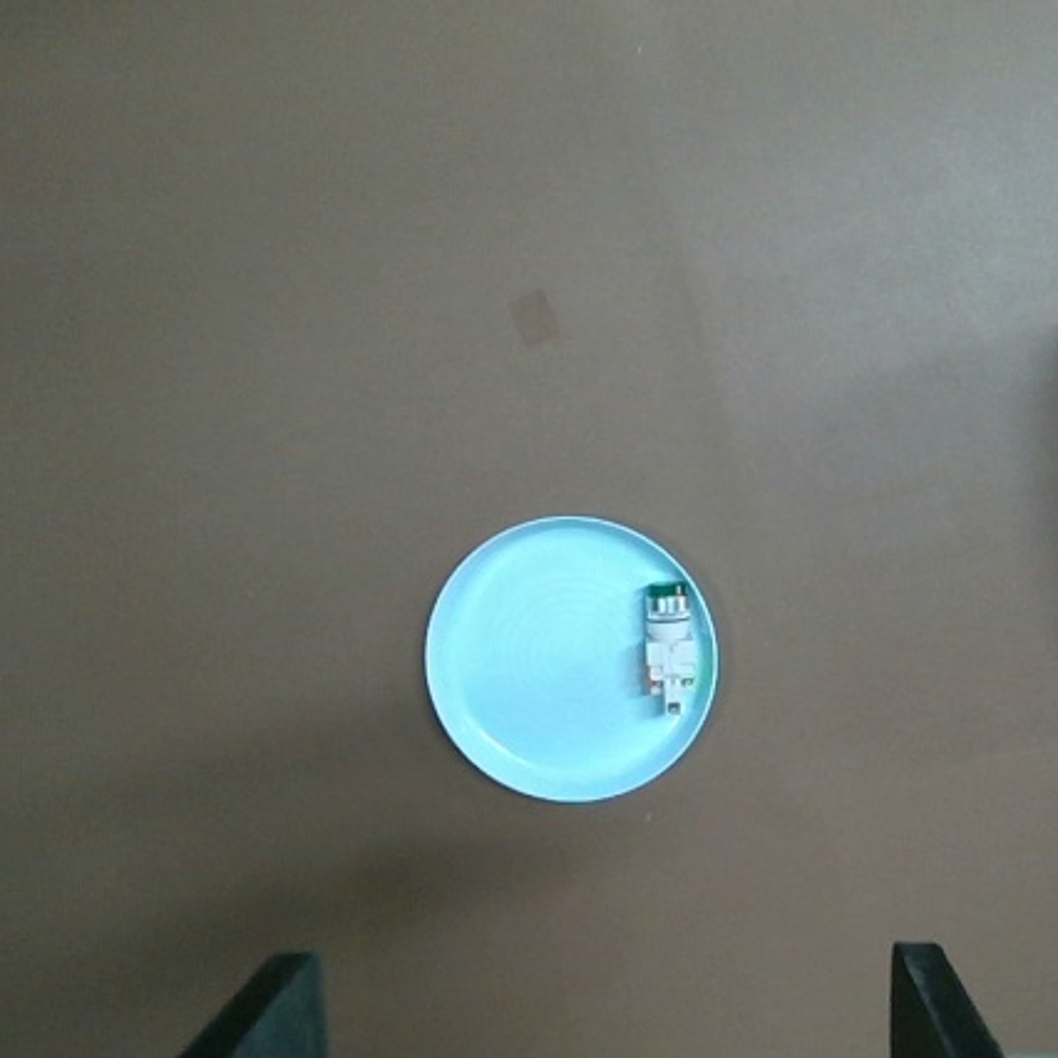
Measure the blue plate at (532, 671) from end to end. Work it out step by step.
True size ≈ 18.8 cm
Opposite edges: (423, 660), (718, 660)
Size in the image = 718 - 423 = 295 px
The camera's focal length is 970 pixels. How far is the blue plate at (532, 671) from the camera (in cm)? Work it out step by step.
Depth = focal length × true size / size in the image = 970 × 18.8 / 295 = 61.8 cm
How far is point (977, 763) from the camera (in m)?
0.638
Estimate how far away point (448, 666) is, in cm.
61.9
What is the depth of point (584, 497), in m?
0.610
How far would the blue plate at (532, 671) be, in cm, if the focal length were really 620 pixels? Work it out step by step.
Depth = focal length × true size / size in the image = 620 × 18.8 / 295 = 39.5 cm
